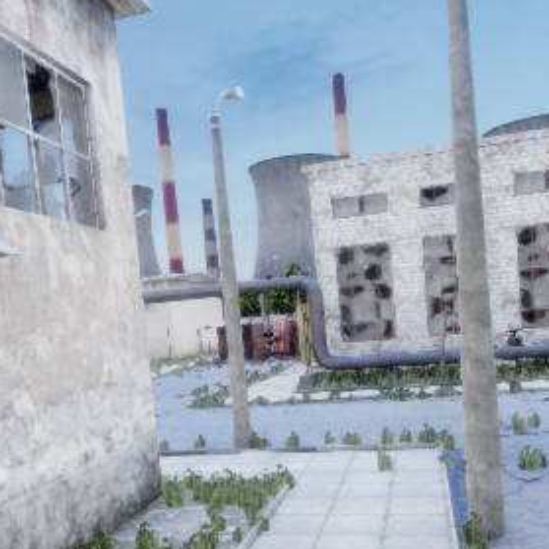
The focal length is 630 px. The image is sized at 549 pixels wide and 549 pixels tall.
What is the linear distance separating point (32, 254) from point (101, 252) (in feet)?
7.12

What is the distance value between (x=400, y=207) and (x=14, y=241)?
27115 millimetres

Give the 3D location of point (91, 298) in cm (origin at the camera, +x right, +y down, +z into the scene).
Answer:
(-320, 46, 1088)

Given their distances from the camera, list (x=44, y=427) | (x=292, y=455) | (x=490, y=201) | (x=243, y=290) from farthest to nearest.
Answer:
(x=490, y=201)
(x=243, y=290)
(x=292, y=455)
(x=44, y=427)

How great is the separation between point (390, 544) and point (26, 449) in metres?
5.51

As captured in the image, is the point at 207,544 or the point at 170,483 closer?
the point at 207,544

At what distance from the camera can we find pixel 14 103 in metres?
13.4

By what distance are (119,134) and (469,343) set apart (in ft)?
25.8

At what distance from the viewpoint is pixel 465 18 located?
31.5 feet

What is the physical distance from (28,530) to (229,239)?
396 inches

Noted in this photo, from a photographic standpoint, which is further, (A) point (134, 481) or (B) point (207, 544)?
(A) point (134, 481)

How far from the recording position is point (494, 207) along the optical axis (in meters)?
33.0

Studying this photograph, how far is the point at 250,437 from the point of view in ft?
54.1

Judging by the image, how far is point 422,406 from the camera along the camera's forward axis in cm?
2166

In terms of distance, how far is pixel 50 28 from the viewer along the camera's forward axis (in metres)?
10.8

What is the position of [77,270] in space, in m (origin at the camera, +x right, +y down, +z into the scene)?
(-3.32, -0.02, 10.55)

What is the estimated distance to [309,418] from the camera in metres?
21.0

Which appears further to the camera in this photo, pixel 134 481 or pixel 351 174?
pixel 351 174

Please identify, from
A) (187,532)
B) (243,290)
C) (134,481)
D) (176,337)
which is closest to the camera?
(187,532)

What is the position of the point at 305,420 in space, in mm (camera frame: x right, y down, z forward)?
(1031, 4952, 20679)

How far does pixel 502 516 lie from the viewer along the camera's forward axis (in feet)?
29.7

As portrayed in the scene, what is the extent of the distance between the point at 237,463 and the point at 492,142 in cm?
2389

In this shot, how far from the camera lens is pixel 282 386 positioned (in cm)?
3095
